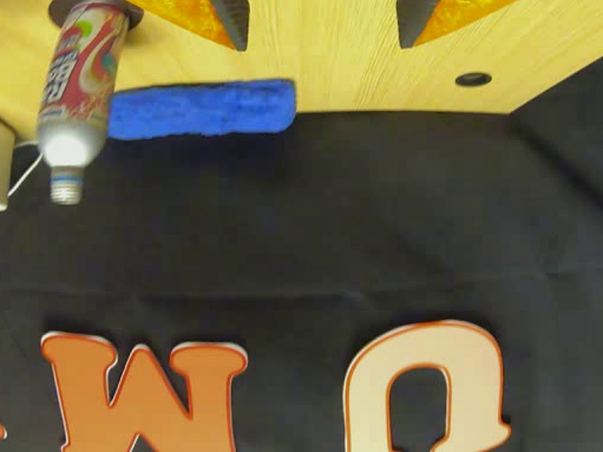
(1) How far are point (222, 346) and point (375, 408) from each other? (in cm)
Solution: Best guess: 25.5 cm.
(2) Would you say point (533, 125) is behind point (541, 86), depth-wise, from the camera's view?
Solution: Yes.
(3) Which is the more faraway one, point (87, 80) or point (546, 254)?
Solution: Point (546, 254) is the more distant one.
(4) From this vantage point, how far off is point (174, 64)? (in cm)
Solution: 39.5 cm from the camera.
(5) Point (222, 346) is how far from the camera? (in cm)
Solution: 52.2 cm from the camera.
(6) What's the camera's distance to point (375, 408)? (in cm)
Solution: Close to 51.1 cm.
